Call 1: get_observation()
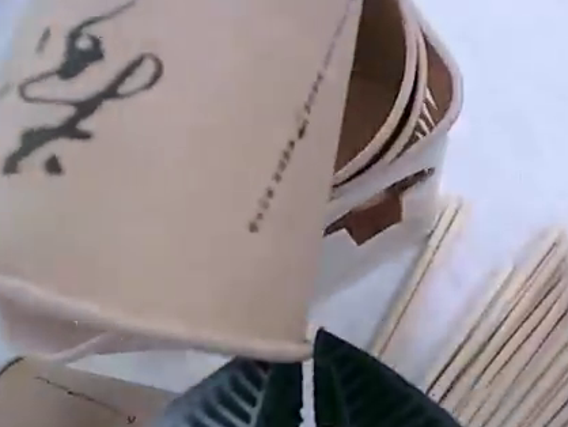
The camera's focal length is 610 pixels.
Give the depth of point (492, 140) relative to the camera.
~30 cm
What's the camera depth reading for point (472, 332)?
~29 cm
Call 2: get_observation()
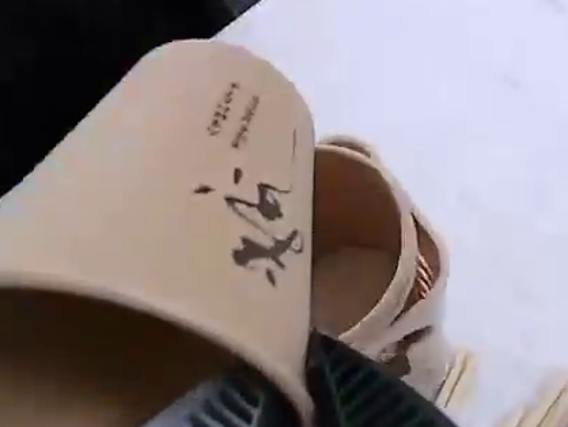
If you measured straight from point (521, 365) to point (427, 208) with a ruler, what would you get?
~10 cm
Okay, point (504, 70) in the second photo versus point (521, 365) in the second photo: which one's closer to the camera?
point (521, 365) in the second photo
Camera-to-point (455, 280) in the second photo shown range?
~33 cm
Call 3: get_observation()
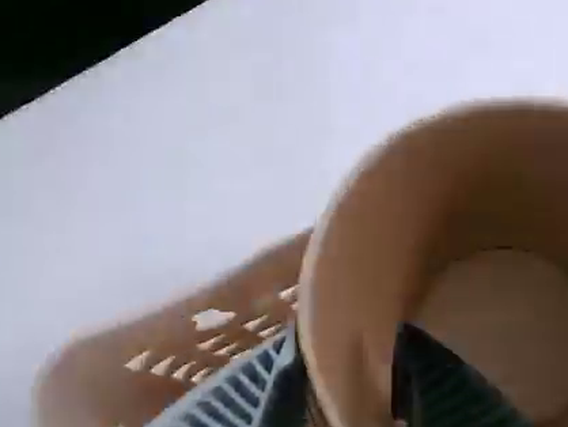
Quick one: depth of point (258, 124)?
~33 cm
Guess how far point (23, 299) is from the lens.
~33 cm
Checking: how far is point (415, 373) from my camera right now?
~11 cm
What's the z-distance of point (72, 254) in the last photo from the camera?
~33 cm
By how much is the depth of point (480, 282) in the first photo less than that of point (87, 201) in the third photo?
5 cm
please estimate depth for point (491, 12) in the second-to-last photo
~40 cm
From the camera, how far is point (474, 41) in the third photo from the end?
~31 cm
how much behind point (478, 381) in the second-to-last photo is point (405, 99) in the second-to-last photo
~7 cm
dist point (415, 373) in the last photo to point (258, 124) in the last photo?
~23 cm
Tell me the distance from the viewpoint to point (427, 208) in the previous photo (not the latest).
~35 cm
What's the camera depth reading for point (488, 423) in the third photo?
~10 cm
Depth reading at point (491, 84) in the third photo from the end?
~31 cm
